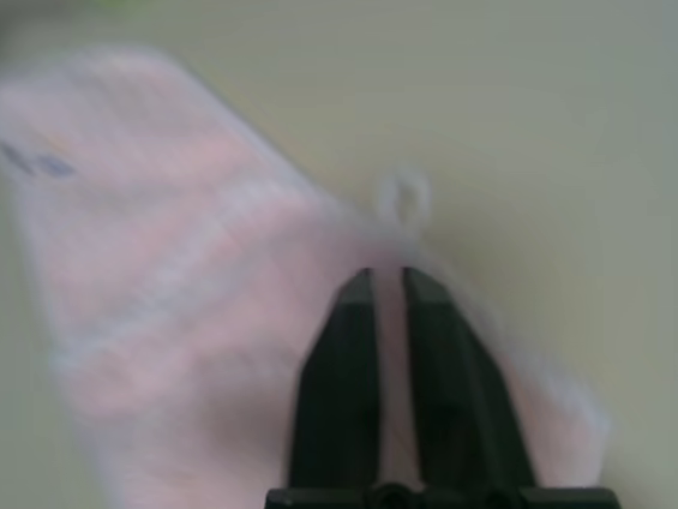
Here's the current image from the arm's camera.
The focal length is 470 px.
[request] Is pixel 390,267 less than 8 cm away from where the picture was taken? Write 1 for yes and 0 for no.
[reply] 0
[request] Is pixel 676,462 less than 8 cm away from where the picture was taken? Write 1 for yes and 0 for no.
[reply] 0
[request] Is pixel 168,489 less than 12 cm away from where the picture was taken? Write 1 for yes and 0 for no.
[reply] 0
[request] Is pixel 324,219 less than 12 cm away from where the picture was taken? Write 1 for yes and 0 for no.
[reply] 0
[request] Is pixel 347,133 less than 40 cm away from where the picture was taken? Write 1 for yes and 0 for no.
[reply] 1
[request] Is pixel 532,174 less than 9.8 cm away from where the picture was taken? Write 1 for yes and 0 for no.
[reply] 0
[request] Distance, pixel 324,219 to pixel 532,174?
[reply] 9.0 cm
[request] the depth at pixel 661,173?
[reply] 17.3 cm
